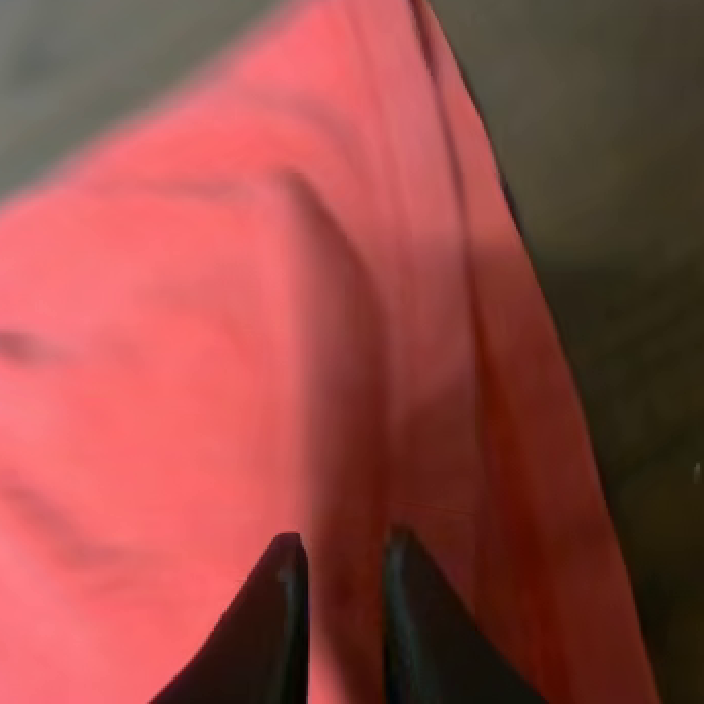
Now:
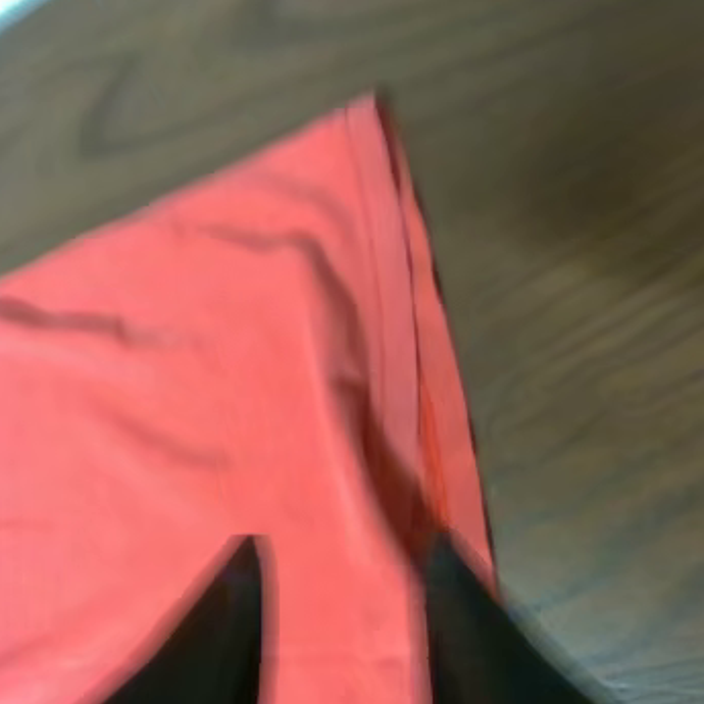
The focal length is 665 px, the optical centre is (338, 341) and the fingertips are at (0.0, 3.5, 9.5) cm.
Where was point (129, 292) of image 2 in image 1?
[39, 295]
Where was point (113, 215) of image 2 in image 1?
[28, 177]
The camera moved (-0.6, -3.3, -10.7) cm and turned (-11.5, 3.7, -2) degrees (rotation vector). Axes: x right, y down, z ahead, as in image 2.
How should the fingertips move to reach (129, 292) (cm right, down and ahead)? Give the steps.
In image 1: (39, 295)
Lens distortion: small
Without the rotation = (39, 295) rotated by (11.5, -3.7, 2) degrees = (-22, 141)
Parallax in x = -22 - 129 = -151 px
Pixels from centre = -22 - 338 = -360 px
Depth = (focal length · move right - pixels from centre · move ahead) / parallax = (665 · (-0.6) - (-360) · (-10.7)) / (-151) = (-399 - 3852) / (-151) = -4251 / (-151) = 28.2 cm
Right of the camera = (x - centre x) · depth / focal length = (129 - 338) · 28.2 / 665 = -8.9 cm
Down from the camera = (y - centre y) · depth / focal length = (292 - 341) · 28.2 / 665 = -2.1 cm
Offset = (right, down, depth) - fingertips = (-8.9, -2.1, 28.2) - (0.0, 3.5, 9.5) = (-8.9, -5.6, 18.7) cm
Between the fingers? no
